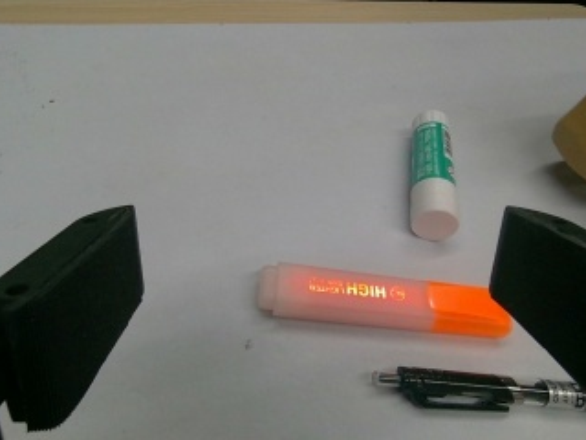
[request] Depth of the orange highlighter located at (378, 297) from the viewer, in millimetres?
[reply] 184 millimetres.
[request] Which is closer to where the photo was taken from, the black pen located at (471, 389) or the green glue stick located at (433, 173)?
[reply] The black pen.
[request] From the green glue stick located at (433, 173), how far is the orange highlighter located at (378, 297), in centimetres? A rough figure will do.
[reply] 9 centimetres.
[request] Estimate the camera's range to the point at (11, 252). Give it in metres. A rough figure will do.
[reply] 0.18 metres.
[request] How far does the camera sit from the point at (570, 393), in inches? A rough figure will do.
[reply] 7 inches.
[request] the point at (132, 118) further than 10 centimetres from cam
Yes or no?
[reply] Yes.
